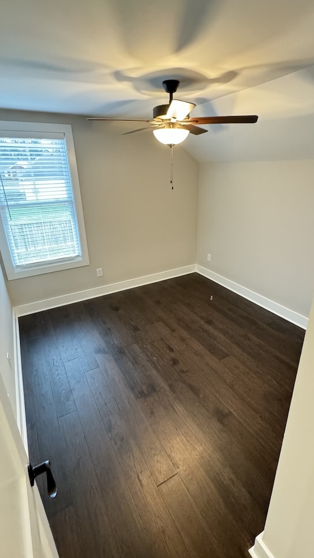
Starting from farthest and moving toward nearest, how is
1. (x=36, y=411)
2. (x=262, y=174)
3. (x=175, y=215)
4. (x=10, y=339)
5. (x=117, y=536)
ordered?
(x=175, y=215) > (x=262, y=174) > (x=10, y=339) > (x=36, y=411) > (x=117, y=536)

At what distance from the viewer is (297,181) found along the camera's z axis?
2578mm

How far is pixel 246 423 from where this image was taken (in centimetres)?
188

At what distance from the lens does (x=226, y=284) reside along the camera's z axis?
383 centimetres

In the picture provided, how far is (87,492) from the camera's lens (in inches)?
60.4

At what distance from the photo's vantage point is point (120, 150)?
317 cm

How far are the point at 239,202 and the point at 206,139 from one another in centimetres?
88

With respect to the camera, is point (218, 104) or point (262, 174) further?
point (262, 174)

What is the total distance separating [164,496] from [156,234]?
2.98m

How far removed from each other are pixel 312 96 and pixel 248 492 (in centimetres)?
251

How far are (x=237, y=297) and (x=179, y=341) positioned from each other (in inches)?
49.3

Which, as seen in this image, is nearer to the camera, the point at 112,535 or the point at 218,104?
the point at 112,535

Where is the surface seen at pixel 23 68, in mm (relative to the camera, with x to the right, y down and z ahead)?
(-768, -1220, 1458)

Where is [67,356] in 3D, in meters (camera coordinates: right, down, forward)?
(-0.87, 0.74, 2.58)

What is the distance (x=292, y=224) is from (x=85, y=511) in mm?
2878

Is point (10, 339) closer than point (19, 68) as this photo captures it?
No

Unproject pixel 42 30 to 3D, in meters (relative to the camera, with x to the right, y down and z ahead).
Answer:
(-0.49, -1.07, 1.08)

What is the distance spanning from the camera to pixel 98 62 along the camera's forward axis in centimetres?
139

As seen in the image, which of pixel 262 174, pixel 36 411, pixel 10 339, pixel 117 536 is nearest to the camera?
pixel 117 536

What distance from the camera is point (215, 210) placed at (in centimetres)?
369

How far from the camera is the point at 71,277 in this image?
3427 mm

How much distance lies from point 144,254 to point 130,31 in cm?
283

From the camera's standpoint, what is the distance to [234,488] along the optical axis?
1.53 metres
